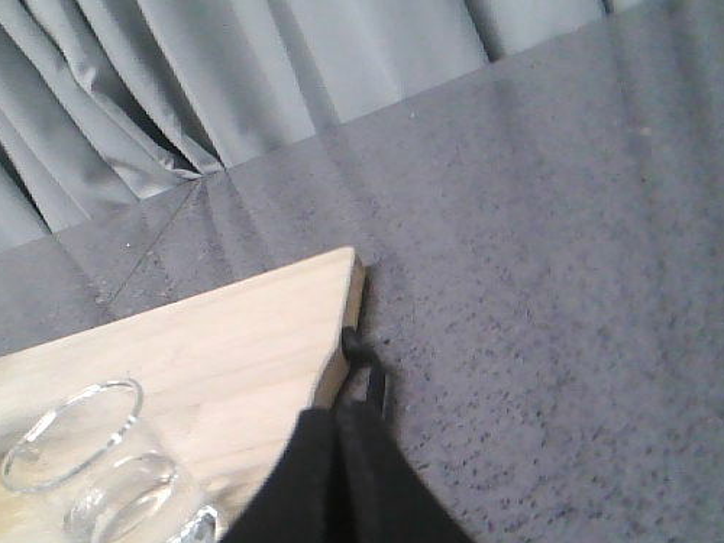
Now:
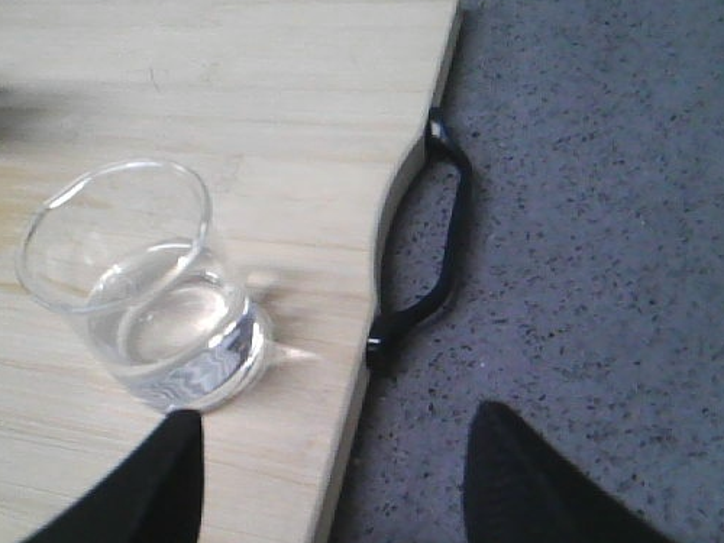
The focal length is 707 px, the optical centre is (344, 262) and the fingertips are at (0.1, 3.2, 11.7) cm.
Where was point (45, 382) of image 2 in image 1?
out of view
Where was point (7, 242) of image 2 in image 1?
[9, 526]
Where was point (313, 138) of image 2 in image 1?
[254, 375]
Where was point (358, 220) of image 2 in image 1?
[292, 418]
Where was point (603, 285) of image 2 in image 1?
[499, 414]
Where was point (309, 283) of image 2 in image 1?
[255, 475]
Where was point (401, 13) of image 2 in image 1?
[313, 275]
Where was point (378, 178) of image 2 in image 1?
[305, 385]
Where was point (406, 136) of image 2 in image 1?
[324, 351]
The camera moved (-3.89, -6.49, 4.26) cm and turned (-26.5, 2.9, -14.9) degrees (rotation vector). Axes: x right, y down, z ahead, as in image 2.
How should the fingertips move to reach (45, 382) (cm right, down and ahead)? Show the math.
Match in image 1: out of view, so can't triangulate
Depth by eye ≈ 21.7 cm
Right of the camera = (x − centre x) × depth / focal length = (45 − 344) × 21.7 / 707 = -9.2 cm
Down from the camera = (y − centre y) × depth / focal length = (382 − 262) × 21.7 / 707 = 3.7 cm
From the fingertips = (right, down, depth) − fingertips = (-9.2, 3.7, 21.7) − (0.1, 3.2, 11.7) = (-9.3, 0.5, 10.0) cm
Is that point where the fingertips would close? no
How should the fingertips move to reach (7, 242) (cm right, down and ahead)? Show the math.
Match in image 1: (9, 526)
Lens distortion: small
With the camera's turn undone = (9, 526) rotated by (26.5, -2.9, 14.9) degrees = (-38, 95)
Shift in y = 95 − 242 = -147 px
Pixels from centre = 95 − 262 = -167 px
Depth = (focal length × move down − pixels from centre × move ahead) / shift = (707 × (-6.49) − (-167) × 4.26) / (-147) = (-4588.43 − (-711.42)) / (-147) = -3877.01 / (-147) = 26.4 cm
Right of the camera ≈ -12.4 cm
Down from the camera ≈ -0.8 cm
From the fingertips = (right, down, depth) − fingertips = (-12.4, -0.8, 26.4) − (0.1, 3.2, 11.7) = (-12.5, -4.0, 14.7) cm
Is that point where the fingertips would close? no
